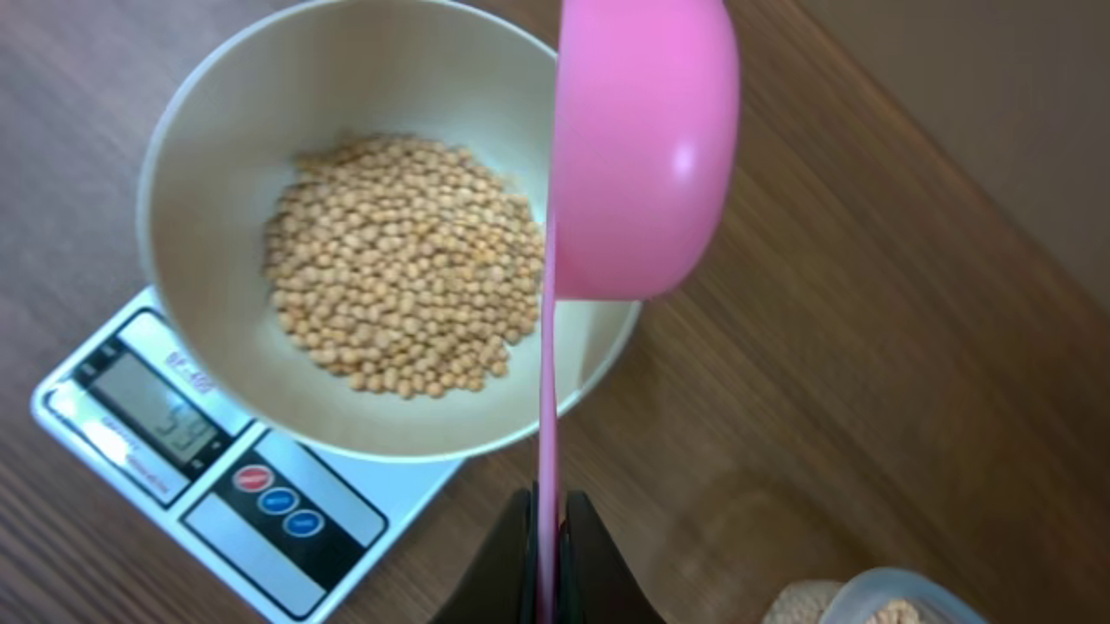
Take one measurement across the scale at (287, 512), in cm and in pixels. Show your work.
Real span ≈ 15.1 cm
Edges: (110, 323), (382, 555)
Span in the image = √((382 − 110)² + (555 − 323)²) = 358 px
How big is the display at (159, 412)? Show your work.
Real span ≈ 4.9 cm
Edges: (111, 368), (198, 447)
Span in the image = √((198 − 111)² + (447 − 368)²) = 118 px
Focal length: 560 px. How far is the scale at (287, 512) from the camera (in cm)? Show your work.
Depth = focal length × real span ÷ span in the image = 560 × 15.1 ÷ 358 = 23.6 cm
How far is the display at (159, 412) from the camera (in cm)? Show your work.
Depth = focal length × real span ÷ span in the image = 560 × 4.9 ÷ 118 = 23.3 cm
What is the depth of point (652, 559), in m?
0.292
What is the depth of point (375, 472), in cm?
24.6
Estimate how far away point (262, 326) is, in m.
0.217
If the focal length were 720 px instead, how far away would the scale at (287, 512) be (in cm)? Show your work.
Depth = focal length × real span ÷ span in the image = 720 × 15.1 ÷ 358 = 30.4 cm
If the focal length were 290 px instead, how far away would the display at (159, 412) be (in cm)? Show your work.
Depth = focal length × real span ÷ span in the image = 290 × 4.9 ÷ 118 = 12.0 cm
